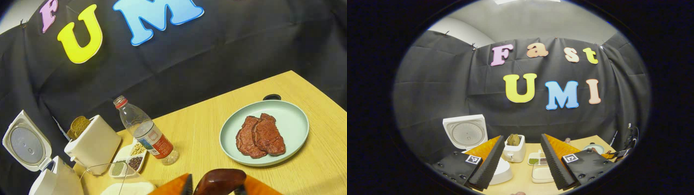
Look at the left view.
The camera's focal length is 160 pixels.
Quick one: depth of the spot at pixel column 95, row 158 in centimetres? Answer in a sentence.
The spot at pixel column 95, row 158 sits about 49.3 centimeters away.
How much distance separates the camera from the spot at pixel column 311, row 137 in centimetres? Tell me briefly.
21.4 centimeters.
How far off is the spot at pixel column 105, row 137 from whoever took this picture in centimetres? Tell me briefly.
Around 57.8 centimeters.
